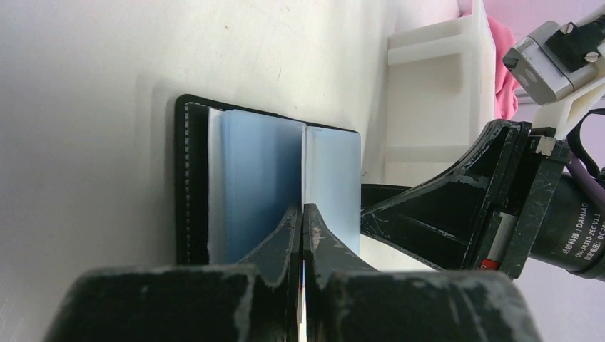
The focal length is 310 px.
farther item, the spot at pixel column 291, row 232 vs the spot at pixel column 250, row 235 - The spot at pixel column 250, row 235.
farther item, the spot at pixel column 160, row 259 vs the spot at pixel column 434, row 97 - The spot at pixel column 434, row 97.
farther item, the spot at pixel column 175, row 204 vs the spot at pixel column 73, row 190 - The spot at pixel column 175, row 204.
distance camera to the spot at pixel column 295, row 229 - 10.8 cm.
